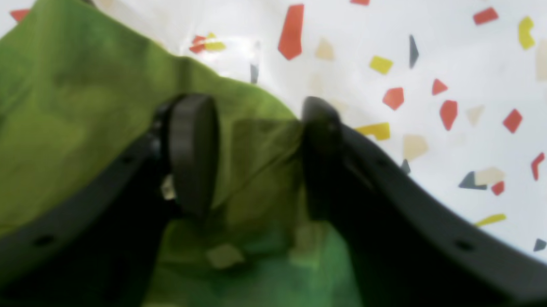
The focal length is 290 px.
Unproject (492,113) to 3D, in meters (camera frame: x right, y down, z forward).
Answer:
(0.091, -0.017, 0.124)

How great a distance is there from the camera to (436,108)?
4.80 inches

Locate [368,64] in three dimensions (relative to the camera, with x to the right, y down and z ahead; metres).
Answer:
(0.038, -0.036, 0.116)

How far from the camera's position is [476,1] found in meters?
0.116

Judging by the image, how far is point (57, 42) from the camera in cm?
9.2

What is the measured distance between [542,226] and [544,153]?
33 mm

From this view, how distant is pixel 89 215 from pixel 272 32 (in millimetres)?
89

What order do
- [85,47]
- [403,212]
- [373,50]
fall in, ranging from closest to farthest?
[403,212] < [85,47] < [373,50]

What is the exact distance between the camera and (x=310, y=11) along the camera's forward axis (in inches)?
4.36

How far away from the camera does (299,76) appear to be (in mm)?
115

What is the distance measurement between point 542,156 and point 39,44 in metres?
0.204

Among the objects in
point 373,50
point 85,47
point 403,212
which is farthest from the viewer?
point 373,50

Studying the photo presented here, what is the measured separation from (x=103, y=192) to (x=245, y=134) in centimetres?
5.0

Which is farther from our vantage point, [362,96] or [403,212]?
[362,96]

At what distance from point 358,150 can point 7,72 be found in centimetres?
12.4

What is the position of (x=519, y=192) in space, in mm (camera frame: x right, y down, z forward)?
(106, 17, 131)

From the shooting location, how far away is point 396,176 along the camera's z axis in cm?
7.6

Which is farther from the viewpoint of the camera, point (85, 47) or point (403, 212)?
point (85, 47)

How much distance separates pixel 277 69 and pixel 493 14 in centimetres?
9.0

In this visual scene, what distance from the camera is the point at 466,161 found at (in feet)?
0.416

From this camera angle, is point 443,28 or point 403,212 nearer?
point 403,212

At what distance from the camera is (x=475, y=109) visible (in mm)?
123

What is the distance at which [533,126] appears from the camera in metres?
0.127
